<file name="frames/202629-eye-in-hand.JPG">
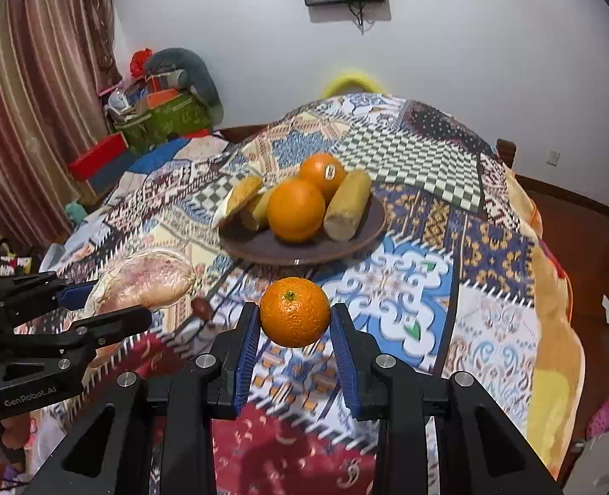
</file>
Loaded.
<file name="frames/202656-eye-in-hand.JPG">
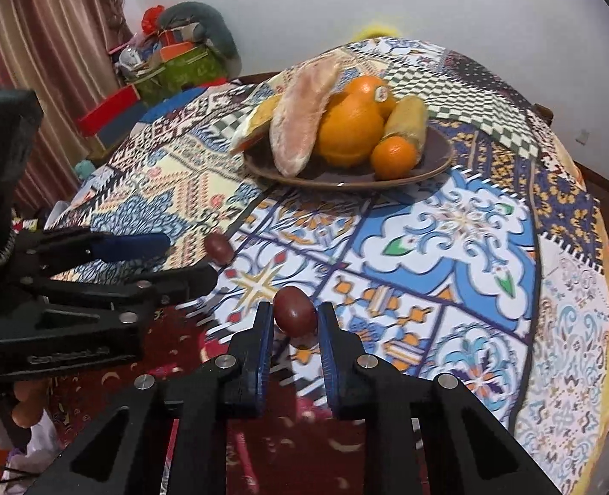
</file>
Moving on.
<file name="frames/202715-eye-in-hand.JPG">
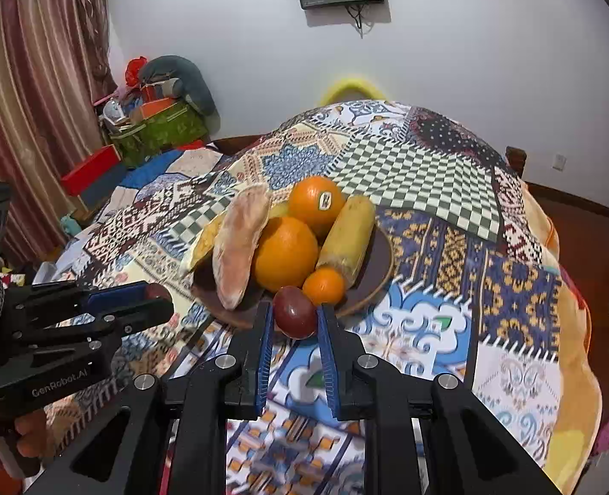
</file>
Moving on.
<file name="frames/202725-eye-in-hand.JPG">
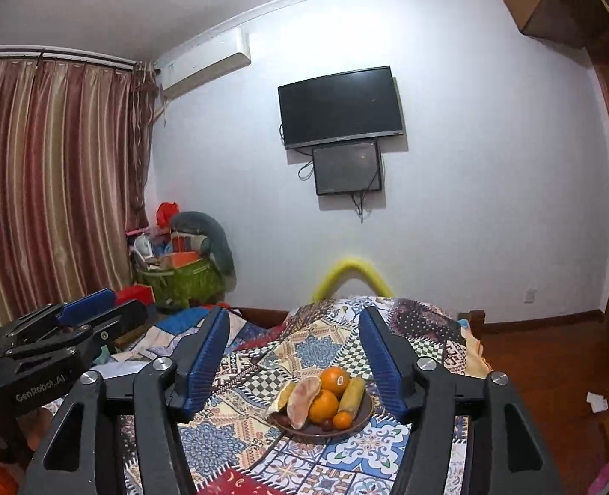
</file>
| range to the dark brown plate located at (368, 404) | 42.8 centimeters. |
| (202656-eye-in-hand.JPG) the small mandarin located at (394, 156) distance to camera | 16.9 centimeters. |
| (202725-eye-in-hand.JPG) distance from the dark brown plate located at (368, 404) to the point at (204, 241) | 164.7 centimeters. |
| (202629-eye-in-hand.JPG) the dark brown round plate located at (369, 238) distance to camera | 24.8 centimeters. |
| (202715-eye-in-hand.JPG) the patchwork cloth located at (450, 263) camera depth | 22.8 centimeters. |
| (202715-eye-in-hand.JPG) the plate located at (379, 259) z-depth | 23.1 centimeters. |
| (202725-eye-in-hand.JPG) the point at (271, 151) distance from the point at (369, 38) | 103.8 centimeters. |
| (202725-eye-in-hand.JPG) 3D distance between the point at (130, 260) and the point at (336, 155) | 172.3 centimeters. |
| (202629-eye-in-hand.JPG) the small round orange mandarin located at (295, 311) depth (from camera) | 10.9 centimeters. |
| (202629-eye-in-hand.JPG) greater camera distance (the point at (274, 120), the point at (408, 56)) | The point at (274, 120). |
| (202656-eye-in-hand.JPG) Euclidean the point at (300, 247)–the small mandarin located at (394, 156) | 9.1 centimeters. |
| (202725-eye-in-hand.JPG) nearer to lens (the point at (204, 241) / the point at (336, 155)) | The point at (336, 155). |
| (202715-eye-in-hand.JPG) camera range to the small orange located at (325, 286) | 19.1 centimeters. |
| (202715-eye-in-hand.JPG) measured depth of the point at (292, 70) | 120.0 centimeters. |
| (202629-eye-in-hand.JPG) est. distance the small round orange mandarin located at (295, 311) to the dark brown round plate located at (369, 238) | 15.8 centimeters. |
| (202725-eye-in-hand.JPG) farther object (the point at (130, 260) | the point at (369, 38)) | The point at (130, 260). |
